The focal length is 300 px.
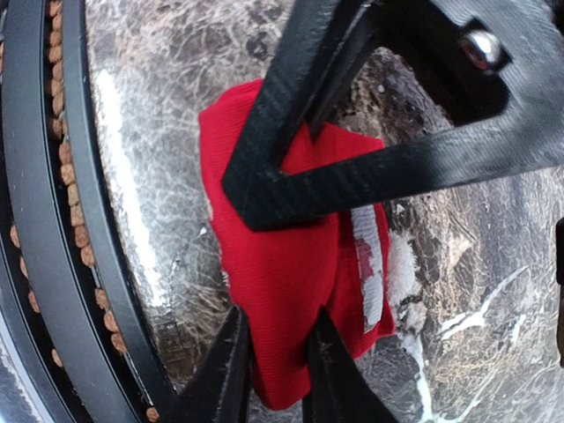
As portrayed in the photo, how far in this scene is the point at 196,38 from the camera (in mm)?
93

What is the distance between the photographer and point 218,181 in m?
0.075

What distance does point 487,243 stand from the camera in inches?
4.61

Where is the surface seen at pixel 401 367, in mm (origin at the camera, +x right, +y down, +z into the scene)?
(54, 66, 109)

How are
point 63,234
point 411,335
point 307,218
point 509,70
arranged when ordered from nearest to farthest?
1. point 509,70
2. point 307,218
3. point 63,234
4. point 411,335

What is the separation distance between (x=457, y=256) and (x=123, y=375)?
0.143 m

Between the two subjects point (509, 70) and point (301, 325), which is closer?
point (509, 70)

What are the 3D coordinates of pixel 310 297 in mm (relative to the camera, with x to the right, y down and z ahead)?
(9, 21, 74)

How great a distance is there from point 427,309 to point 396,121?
0.078m

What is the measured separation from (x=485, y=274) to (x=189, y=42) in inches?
6.30

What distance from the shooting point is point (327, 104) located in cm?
7.4

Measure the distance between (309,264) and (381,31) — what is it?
0.213 ft

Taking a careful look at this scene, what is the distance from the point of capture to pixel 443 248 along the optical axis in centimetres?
11.2

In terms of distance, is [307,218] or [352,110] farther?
[352,110]

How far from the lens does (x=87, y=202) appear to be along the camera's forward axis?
0.285 ft

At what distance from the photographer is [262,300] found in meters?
0.072

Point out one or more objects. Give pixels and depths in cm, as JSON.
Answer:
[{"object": "black rail", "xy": [53, 265], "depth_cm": 8.4}]

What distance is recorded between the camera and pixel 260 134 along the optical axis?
0.063m
